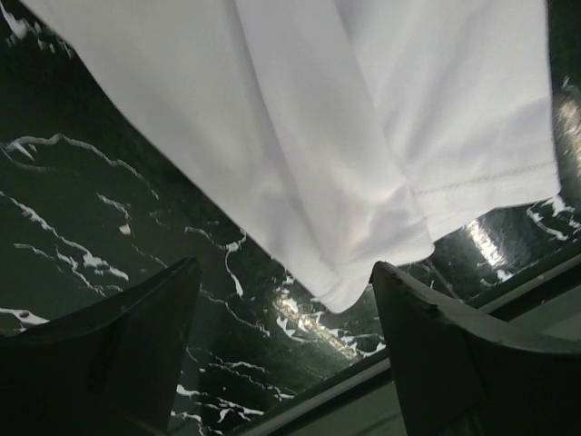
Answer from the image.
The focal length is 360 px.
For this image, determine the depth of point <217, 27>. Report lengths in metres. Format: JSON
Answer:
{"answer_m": 0.138}
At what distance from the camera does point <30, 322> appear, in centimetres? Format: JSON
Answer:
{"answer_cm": 22.1}
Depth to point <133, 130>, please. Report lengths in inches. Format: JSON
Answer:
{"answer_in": 6.3}
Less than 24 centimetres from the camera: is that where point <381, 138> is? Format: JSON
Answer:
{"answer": true}
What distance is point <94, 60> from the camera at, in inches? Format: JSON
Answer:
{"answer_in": 5.2}
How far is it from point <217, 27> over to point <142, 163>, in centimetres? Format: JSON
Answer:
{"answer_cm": 7.2}
